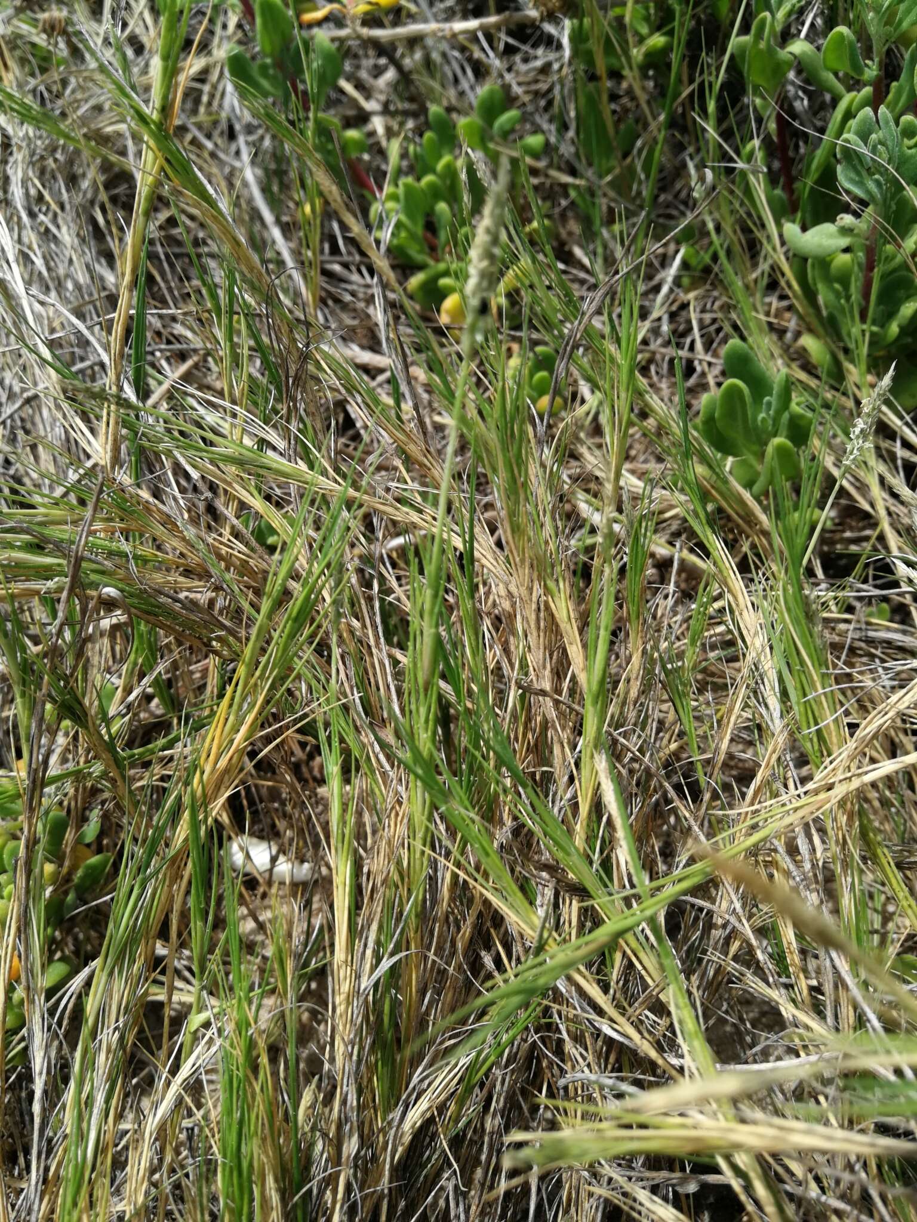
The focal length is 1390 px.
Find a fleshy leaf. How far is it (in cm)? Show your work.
Position in the image: (816, 240)
Edge pixels: (784, 237), (849, 242)
Size in the image = √((849 - 784)² + (242 - 237)²) = 65 px
Physical size ≈ 2.6 cm
Depth = focal length × physical size / size in the image = 1390 × 2.6 / 65 = 55.6 cm
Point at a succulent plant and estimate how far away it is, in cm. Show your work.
Position in the image: (446, 194)
Edge pixels: (410, 295), (491, 85)
Size in the image = √((491 - 410)² + (295 - 85)²) = 225 px
Physical size ≈ 10.3 cm
Depth = focal length × physical size / size in the image = 1390 × 10.3 / 225 = 63.6 cm
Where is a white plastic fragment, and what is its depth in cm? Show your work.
Position in the image: (267, 861)
Edge pixels: (230, 848), (311, 876)
Size in the image = √((311 - 230)² + (876 - 848)²) = 86 px
Physical size ≈ 3.4 cm
Depth = focal length × physical size / size in the image = 1390 × 3.4 / 86 = 55.0 cm
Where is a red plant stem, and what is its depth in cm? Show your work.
Position in the image: (785, 158)
Edge pixels: (778, 99), (791, 212)
Size in the image = √((791 - 778)² + (212 - 99)²) = 114 px
Physical size ≈ 4.9 cm
Depth = focal length × physical size / size in the image = 1390 × 4.9 / 114 = 59.7 cm
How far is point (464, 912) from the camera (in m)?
0.467
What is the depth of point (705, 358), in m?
0.633
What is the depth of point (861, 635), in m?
0.548
